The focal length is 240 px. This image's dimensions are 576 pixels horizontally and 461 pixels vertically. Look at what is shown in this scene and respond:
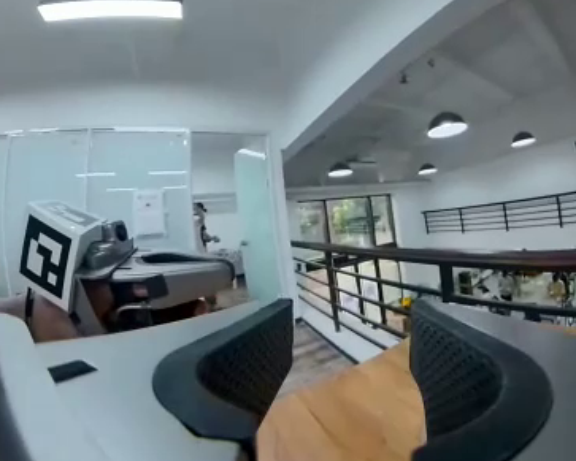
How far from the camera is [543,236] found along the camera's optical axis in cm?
403.5

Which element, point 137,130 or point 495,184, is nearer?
point 137,130

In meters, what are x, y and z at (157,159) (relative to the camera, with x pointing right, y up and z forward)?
(-1.442, 0.707, 2.516)

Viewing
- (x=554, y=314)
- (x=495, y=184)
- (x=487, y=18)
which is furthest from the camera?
(x=495, y=184)

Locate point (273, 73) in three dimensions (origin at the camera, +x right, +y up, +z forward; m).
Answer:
(-0.296, 2.089, 2.867)

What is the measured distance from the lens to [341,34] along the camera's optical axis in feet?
4.904

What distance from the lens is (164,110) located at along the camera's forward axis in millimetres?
2515

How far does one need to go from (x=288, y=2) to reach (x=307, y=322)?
3.599 meters

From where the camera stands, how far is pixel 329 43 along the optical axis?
67.06 inches

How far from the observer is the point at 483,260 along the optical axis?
854 millimetres

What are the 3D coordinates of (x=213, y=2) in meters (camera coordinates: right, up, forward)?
(-0.995, 2.352, 1.929)

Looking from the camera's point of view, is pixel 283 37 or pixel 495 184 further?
pixel 495 184

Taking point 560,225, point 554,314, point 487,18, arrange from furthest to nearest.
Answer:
point 560,225 → point 487,18 → point 554,314

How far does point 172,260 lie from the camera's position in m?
0.275

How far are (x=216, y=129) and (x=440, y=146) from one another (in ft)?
21.806

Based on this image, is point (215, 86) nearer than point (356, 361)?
No

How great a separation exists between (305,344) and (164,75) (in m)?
3.397

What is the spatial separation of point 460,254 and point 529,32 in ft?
13.083

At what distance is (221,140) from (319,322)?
8.084 feet

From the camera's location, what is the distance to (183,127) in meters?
2.590

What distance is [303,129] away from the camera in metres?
2.370

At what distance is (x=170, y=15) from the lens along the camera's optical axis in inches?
54.85

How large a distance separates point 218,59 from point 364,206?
6.138m
